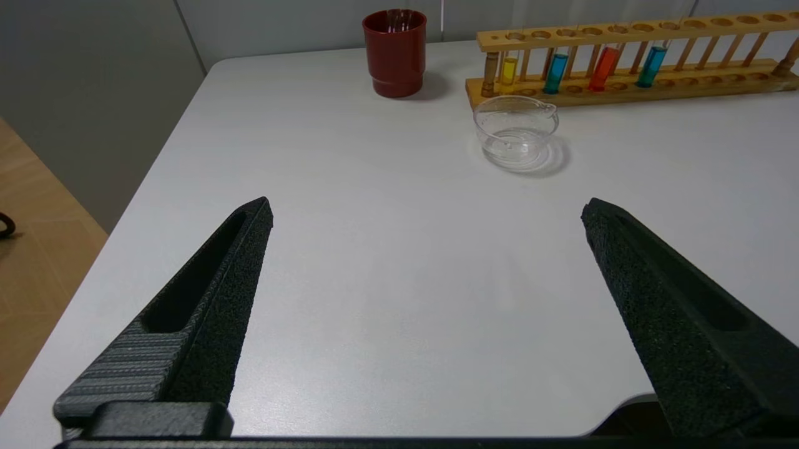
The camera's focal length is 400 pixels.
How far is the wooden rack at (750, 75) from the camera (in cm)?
49.1
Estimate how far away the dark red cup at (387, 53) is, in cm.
51.2
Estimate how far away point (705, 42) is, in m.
0.585
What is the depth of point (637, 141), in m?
0.450
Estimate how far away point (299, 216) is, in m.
0.398
